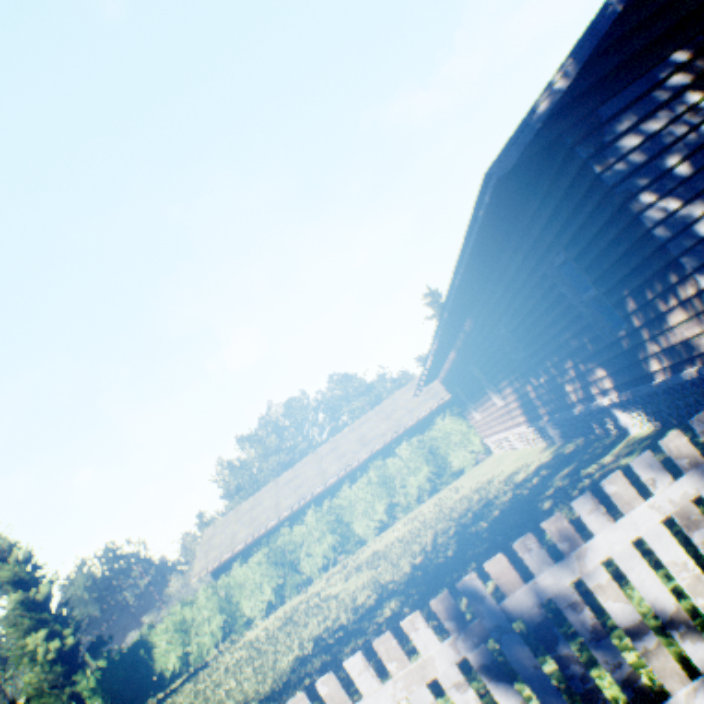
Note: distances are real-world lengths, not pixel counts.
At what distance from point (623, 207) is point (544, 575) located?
19.4ft

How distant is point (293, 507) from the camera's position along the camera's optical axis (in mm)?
30243

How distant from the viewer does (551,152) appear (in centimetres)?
824

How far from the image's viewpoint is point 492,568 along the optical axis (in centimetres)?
320

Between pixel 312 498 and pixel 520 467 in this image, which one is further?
pixel 312 498

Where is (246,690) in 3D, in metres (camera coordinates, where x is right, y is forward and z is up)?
(-2.36, 12.54, -7.45)

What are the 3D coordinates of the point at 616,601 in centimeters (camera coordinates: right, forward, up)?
(136, 313, -130)

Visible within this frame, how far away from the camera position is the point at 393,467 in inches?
1117

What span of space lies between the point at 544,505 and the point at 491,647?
5472mm

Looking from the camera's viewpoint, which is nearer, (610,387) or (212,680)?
(610,387)

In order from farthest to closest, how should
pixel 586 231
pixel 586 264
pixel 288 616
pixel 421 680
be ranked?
pixel 288 616 > pixel 586 264 > pixel 586 231 > pixel 421 680

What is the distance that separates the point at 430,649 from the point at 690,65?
8001 millimetres

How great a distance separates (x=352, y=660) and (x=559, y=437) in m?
14.7

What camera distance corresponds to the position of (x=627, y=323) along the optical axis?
30.8 feet

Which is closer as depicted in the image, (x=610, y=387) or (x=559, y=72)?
(x=559, y=72)

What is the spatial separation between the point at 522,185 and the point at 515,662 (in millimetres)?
7089

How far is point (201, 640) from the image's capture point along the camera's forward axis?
27.2 meters

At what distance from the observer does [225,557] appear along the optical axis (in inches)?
1224

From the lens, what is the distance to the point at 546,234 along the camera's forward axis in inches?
387

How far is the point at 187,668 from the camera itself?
29.4 meters

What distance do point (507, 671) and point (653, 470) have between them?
3329mm

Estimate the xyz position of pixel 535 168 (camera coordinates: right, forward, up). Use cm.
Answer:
(247, 840, 249)

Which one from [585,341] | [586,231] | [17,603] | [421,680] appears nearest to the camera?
[421,680]
